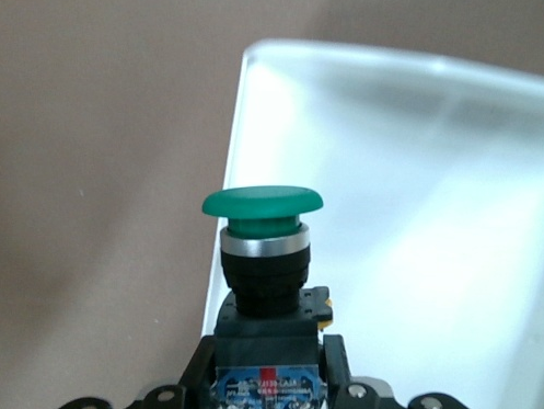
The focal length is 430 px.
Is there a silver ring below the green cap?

Yes, there is

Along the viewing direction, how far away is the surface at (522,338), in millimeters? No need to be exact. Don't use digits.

Two hundred eighty-two millimetres.

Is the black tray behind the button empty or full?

The tray is white, not black

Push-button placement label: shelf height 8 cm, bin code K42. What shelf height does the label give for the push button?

The label gives a shelf height of 8 cm.

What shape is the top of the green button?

Round, like a mushroom cap

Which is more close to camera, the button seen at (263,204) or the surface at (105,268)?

The button seen at (263,204).

